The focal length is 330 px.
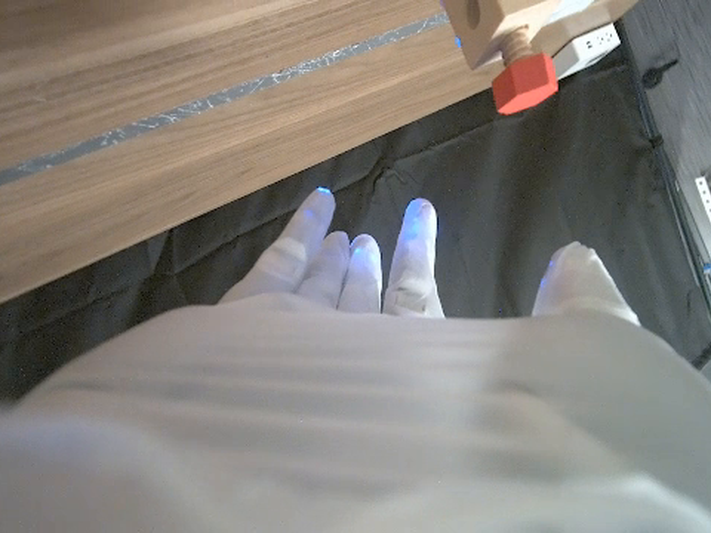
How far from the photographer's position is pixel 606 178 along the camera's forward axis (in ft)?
2.548

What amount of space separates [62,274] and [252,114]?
36.4 centimetres

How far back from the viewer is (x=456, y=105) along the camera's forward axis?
0.689 metres

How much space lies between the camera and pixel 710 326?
0.825 meters

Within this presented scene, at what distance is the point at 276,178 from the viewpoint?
56.4cm

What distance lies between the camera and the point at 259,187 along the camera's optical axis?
567 mm

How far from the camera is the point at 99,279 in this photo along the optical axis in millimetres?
513

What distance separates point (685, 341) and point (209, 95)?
115.7 centimetres

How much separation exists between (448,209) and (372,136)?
0.199m

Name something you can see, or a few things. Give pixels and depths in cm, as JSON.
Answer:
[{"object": "block", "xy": [502, 22], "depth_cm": 12.2}]

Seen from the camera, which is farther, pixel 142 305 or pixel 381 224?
pixel 381 224

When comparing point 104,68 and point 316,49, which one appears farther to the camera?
point 316,49

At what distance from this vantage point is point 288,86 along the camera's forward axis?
13.87 inches

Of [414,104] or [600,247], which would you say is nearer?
[414,104]

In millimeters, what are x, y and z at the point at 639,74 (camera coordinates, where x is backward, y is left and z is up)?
(-816, -741, 461)

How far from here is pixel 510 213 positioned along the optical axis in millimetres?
696

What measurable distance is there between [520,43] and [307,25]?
0.218 metres

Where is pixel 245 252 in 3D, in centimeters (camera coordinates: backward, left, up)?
(-56.2, 18.0, 2.0)
